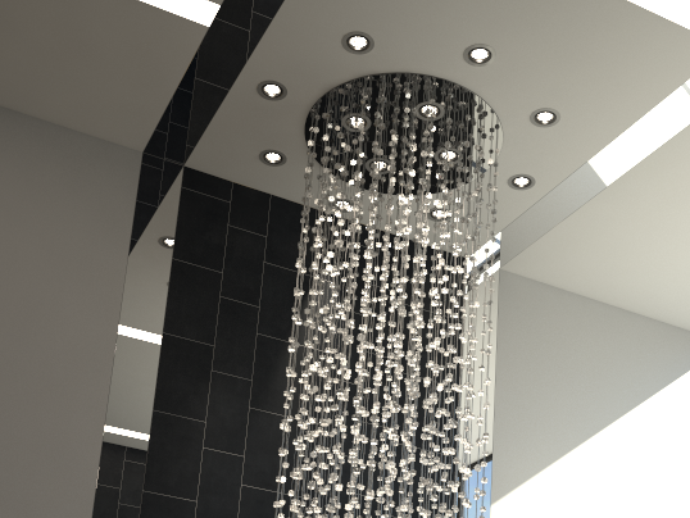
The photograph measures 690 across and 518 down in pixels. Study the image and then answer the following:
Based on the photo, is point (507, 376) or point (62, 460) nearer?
point (62, 460)

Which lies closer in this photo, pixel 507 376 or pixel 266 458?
pixel 266 458

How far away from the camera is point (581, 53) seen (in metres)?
6.87

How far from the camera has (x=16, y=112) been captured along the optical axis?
7758 millimetres

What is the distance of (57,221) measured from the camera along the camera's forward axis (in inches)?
297

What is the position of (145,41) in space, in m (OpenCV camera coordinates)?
(-1.18, -1.24, 7.08)

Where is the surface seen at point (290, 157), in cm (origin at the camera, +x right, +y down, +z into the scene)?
(-37, -67, 798)

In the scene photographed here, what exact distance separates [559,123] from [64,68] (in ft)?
10.2

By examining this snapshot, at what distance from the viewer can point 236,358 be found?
7.69 m

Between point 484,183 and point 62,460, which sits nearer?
point 62,460

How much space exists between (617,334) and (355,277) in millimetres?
2727

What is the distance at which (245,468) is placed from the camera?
7360 mm

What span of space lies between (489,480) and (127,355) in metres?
2.84

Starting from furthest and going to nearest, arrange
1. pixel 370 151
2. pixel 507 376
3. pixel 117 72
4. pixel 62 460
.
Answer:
1. pixel 507 376
2. pixel 370 151
3. pixel 117 72
4. pixel 62 460

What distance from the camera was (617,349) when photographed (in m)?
9.29

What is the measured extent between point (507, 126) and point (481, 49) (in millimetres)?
664

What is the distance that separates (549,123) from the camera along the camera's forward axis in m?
7.45

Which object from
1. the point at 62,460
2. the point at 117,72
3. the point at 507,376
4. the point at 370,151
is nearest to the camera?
the point at 62,460

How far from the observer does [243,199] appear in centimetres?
826

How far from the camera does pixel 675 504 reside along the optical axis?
350 inches

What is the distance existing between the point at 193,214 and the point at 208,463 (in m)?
1.80

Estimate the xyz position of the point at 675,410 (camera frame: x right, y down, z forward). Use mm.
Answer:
(2792, 1261, 9306)

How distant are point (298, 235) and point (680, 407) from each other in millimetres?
3616
